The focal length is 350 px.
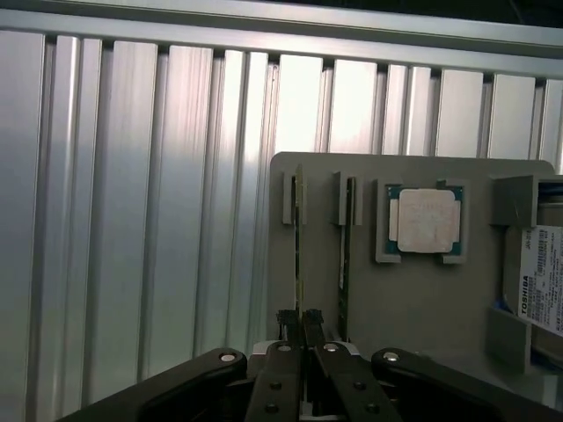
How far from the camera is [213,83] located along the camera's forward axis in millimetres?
252

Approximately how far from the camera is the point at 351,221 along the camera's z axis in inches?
8.64

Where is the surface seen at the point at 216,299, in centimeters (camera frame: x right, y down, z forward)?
(-4.6, 6.1, 25.2)

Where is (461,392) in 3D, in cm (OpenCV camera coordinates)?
(4.4, 4.3, 8.3)

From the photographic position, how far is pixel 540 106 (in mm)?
258

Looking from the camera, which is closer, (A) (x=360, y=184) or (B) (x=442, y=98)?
(A) (x=360, y=184)

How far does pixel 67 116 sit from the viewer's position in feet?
0.810

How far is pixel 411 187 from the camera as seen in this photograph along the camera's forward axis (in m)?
0.241

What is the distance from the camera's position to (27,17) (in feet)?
0.804

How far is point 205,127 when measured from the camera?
250mm

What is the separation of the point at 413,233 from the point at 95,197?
226 mm

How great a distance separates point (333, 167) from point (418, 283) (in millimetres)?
102

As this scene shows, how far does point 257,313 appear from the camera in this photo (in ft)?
0.830

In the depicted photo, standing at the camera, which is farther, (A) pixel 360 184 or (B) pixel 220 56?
(B) pixel 220 56

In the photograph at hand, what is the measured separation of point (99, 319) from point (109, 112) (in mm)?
151

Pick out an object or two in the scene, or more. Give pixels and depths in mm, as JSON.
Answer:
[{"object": "CPU", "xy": [424, 221], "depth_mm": 233}, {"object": "hard drive", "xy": [538, 281], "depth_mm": 209}]

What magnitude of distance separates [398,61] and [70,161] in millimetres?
249
